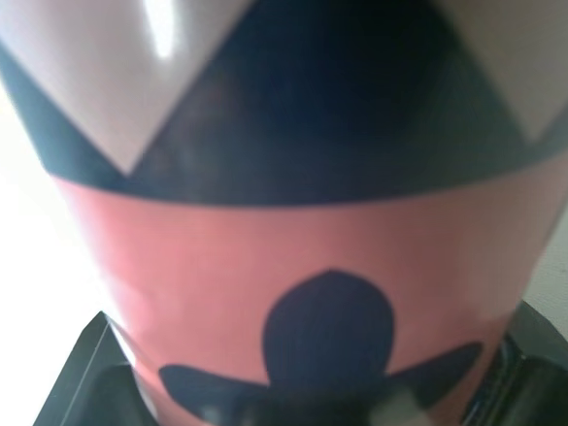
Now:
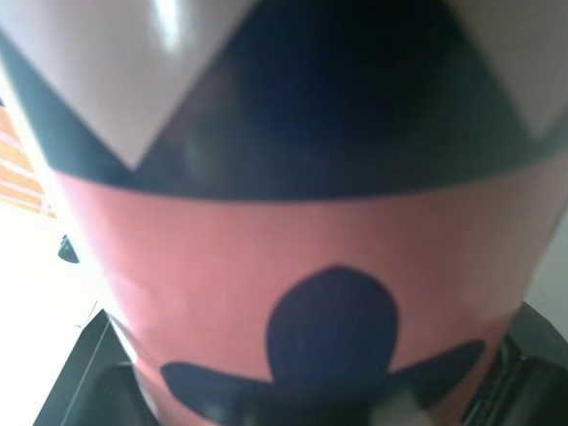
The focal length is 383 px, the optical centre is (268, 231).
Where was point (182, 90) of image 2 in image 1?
moved
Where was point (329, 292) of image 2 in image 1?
moved
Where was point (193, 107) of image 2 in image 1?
moved
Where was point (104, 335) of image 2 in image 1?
on the gripper
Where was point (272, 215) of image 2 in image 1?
moved
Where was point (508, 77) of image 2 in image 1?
moved
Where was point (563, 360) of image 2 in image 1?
on the gripper
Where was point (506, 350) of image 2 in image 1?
on the gripper
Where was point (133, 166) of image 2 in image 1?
moved
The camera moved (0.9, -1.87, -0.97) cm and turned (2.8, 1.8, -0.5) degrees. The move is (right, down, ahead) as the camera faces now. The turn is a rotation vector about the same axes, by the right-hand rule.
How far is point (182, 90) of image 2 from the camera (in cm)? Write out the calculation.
In image 1: it moved, so can't triangulate
Depth ≈ 3.6 cm
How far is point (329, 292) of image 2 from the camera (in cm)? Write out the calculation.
In image 1: it moved, so can't triangulate
Depth ≈ 4.7 cm
